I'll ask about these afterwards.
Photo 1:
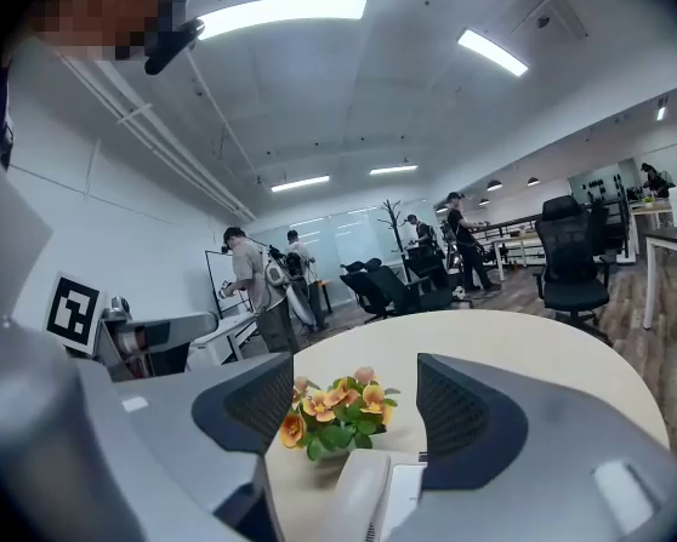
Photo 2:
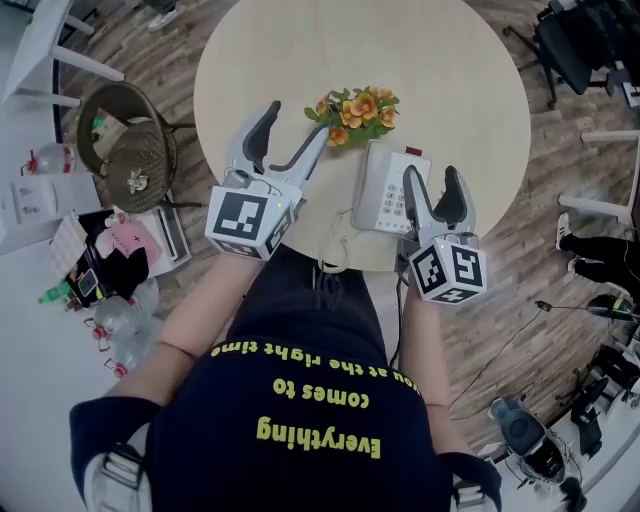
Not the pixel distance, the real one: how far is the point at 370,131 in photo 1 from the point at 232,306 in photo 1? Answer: 14.2 ft
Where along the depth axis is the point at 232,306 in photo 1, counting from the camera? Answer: 8.9 ft
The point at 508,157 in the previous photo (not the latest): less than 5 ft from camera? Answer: no
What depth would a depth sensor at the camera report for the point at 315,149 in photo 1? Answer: 11.8 ft
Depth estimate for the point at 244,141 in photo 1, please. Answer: 9.1 ft
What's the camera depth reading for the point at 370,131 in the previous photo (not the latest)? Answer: 11.0 ft
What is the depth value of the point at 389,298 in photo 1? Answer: 6.1 ft
